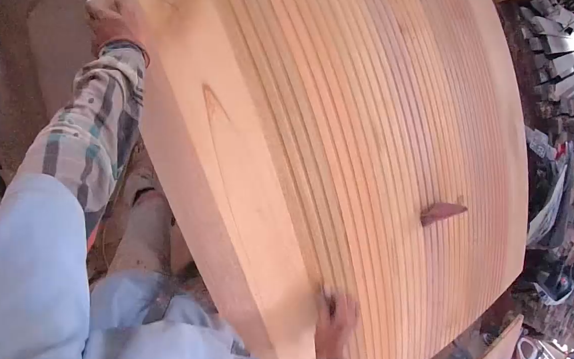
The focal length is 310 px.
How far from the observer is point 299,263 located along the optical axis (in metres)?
0.538

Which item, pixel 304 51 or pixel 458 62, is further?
pixel 458 62

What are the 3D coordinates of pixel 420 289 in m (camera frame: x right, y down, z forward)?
(0.348, 0.262, 0.693)

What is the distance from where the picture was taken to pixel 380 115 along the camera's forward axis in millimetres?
576

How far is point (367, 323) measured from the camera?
637mm

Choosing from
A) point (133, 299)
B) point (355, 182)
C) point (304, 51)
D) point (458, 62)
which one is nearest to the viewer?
point (133, 299)

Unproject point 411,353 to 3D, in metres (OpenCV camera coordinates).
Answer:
(0.383, 0.477, 0.735)

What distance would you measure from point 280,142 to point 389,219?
0.943 ft

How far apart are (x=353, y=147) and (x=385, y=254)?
0.239m

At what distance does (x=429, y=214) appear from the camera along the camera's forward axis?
2.062 ft

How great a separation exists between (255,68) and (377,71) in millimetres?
247

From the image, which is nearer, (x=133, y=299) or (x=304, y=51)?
(x=133, y=299)

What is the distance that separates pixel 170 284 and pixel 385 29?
65.3 centimetres

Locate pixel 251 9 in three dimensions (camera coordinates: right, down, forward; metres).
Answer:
(-0.046, -0.285, 0.458)

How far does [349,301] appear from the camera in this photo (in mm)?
527

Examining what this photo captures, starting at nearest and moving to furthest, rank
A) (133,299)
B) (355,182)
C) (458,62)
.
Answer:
(133,299), (355,182), (458,62)

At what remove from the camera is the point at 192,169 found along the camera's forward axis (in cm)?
45.4

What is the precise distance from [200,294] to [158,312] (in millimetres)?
110

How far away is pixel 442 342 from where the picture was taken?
79.7cm

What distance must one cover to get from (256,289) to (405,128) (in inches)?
17.02

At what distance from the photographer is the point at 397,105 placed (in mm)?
590

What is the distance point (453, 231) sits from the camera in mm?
710

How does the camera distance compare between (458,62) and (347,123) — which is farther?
(458,62)
